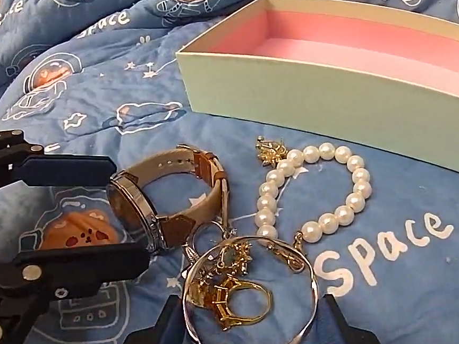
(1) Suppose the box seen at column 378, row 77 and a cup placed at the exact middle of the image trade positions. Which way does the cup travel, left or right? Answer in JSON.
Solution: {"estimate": "right"}
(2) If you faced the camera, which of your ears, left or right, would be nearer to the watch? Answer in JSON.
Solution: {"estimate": "right"}
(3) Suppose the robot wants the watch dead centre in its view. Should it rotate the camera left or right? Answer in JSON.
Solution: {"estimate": "left"}
